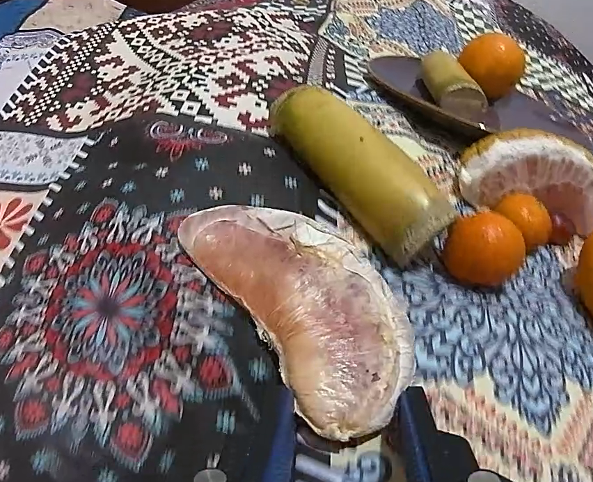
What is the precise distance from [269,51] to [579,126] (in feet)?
1.064

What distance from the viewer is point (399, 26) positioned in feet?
1.481

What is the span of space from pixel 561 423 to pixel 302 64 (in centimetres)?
28.0

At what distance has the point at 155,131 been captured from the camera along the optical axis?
0.713 ft

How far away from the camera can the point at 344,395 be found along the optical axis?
0.119 metres

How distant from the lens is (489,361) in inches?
5.75

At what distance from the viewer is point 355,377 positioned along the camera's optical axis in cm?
12.2

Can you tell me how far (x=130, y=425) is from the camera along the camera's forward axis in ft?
0.386

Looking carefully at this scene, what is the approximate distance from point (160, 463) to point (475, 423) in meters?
0.103

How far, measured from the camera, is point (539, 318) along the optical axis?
0.542ft

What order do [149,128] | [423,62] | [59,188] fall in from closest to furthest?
[59,188], [149,128], [423,62]

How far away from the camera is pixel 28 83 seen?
25.4 cm

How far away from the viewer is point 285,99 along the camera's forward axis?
21.9cm

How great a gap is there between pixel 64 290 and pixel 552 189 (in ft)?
0.838

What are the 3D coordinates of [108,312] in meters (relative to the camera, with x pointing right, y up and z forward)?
(-0.067, -0.023, 0.140)

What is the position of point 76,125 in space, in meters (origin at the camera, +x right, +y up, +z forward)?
(-0.141, 0.077, 0.242)

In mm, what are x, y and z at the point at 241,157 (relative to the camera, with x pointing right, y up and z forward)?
(-27, 41, 207)

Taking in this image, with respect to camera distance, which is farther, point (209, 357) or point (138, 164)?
point (138, 164)

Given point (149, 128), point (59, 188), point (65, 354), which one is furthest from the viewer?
point (149, 128)

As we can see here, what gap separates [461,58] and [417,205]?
9.68 inches

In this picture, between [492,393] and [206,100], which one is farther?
[206,100]

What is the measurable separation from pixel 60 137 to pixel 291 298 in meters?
0.196

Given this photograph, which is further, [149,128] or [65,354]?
[149,128]
